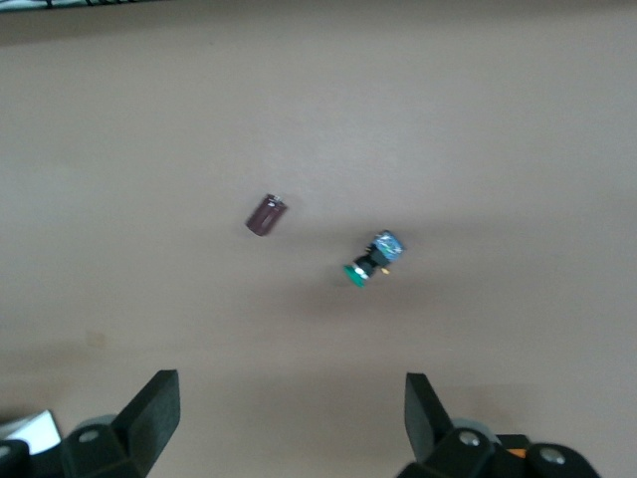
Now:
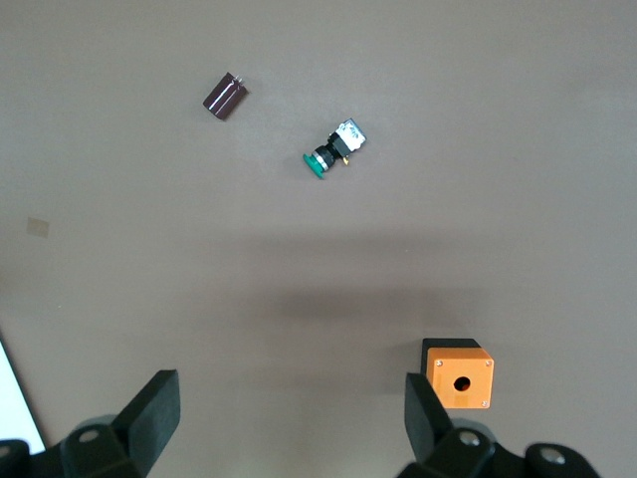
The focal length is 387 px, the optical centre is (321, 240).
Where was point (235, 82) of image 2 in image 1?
[274, 202]
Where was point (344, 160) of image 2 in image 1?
[383, 270]
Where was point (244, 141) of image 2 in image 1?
[285, 254]
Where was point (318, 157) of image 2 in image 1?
[357, 269]
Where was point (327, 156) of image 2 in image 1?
[366, 267]
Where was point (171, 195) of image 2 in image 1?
[217, 306]
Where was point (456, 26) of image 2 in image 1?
[486, 135]
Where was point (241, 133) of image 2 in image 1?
[281, 246]
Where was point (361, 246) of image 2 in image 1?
[404, 347]
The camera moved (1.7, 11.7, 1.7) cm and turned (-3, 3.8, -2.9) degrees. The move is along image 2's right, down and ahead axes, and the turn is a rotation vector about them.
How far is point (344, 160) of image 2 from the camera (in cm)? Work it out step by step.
Same point in image 1: (383, 270)
Lens distortion: small
Without the rotation = (383, 270) rotated by (3, -3.8, 2.9) degrees = (356, 252)
Parallax in y = 252 - 160 = 92 px
Pixels from centre = 252 - 240 = 12 px
Depth = (focal length * move down - pixels from centre * move ahead) / parallax = (387 * 11.7 - 12 * 1.7) / 92 = (4527.9 - 20.4) / 92 = 4507.5 / 92 = 49.0 cm
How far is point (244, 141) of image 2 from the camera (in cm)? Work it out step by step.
Same point in image 1: (285, 254)
Lens distortion: small
Without the rotation = (285, 254) rotated by (3, -3.8, 2.9) degrees = (259, 231)
Parallax in y = 231 - 141 = 90 px
Pixels from centre = 231 - 240 = -9 px
Depth = (focal length * move down - pixels from centre * move ahead) / parallax = (387 * 11.7 - (-9) * 1.7) / 90 = (4527.9 - (-15.3)) / 90 = 4543.2 / 90 = 50.5 cm
